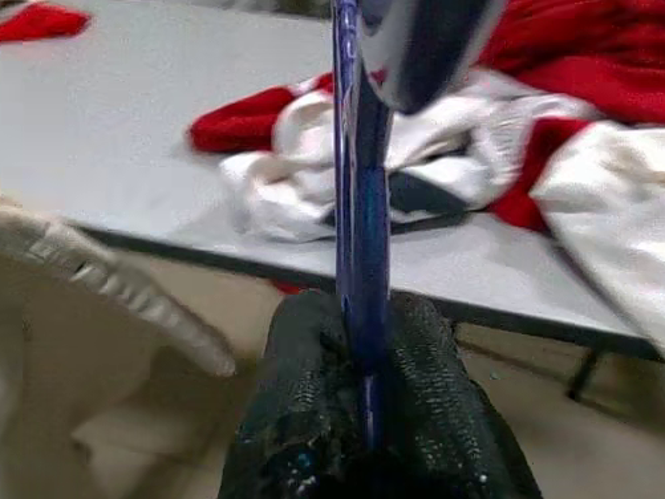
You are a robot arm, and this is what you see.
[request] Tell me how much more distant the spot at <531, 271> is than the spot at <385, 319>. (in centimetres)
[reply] 27.6 cm
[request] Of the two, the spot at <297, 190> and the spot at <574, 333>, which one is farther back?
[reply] the spot at <297, 190>
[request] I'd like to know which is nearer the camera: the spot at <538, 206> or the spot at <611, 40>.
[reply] the spot at <538, 206>
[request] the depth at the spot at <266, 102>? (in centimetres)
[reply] 46.4 cm
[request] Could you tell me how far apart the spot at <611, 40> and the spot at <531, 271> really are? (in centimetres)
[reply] 23.7 cm
